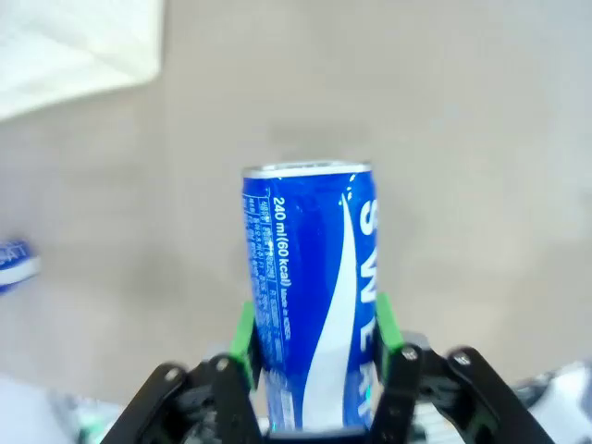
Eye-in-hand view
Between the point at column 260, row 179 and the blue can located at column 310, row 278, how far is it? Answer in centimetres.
Looks like 3.6 centimetres.
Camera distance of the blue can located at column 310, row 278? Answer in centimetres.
It's 10.9 centimetres away.
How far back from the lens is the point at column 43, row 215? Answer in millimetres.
Looks like 275 millimetres.
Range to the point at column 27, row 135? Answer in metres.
It's about 0.257 metres away.
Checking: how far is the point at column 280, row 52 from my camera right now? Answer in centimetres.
Roughly 25.2 centimetres from the viewpoint.
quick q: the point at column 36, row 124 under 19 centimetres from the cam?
no
